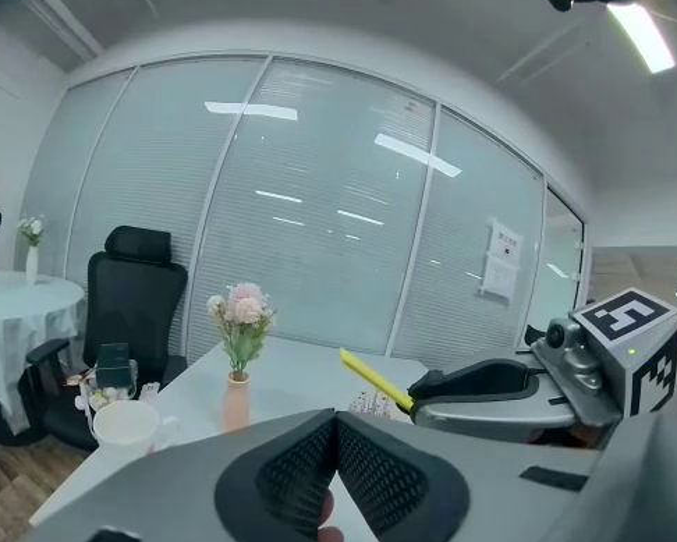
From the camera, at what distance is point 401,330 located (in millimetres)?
1118

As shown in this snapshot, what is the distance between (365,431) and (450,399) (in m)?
0.077

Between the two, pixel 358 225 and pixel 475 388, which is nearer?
pixel 475 388

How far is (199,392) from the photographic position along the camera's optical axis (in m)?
0.424

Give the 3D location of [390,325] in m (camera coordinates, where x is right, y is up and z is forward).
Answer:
(0.288, -0.295, 1.103)

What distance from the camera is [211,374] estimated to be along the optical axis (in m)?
0.525

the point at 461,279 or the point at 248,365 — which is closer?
the point at 248,365

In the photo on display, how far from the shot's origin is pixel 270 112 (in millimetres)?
1034

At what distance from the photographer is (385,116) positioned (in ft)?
3.673

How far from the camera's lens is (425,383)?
148 millimetres

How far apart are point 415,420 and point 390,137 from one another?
1.358 meters

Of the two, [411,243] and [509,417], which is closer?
[509,417]

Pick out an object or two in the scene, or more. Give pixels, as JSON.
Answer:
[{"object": "knife", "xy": [375, 379]}]

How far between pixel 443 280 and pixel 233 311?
114.6cm

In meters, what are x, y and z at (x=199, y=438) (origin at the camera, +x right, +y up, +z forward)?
(-0.271, -0.311, 0.283)

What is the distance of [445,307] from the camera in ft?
3.814

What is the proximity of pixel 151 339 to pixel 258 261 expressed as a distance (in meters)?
0.673

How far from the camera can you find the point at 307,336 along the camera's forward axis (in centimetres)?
104.0
